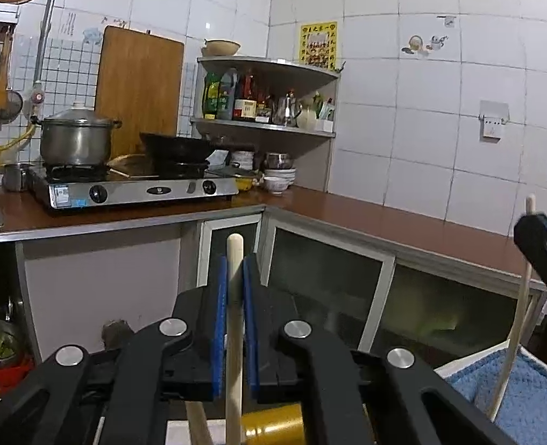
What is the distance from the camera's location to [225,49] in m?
1.46

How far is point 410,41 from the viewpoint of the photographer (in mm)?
1348

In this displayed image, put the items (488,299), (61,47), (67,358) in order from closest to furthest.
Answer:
1. (67,358)
2. (488,299)
3. (61,47)

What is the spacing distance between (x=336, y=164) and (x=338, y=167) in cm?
1.5

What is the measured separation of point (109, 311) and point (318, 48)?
1650 mm

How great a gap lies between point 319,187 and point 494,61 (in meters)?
1.13

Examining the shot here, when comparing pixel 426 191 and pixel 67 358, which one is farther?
pixel 426 191

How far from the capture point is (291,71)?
1.54 m

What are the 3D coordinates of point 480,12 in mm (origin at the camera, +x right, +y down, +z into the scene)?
(1009, -915, 1089)

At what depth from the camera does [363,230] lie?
3.596ft

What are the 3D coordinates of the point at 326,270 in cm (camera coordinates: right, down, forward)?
(19.4, 17.5, 119.2)

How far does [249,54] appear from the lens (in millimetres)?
1787

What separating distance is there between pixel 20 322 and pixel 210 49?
4.805 feet

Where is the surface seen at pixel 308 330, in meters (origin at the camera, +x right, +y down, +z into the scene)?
(0.009, 0.027, 0.079)

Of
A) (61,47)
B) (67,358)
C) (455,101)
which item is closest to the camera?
(67,358)

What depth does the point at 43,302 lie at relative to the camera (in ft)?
2.44

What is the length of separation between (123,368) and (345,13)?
1912mm

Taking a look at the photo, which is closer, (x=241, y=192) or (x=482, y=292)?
(x=482, y=292)

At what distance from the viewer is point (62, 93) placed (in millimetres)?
1048

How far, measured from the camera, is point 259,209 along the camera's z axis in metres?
1.28

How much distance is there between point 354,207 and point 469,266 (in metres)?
0.68

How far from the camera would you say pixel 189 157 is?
3.891 feet

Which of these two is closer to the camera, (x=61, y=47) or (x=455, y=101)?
(x=61, y=47)
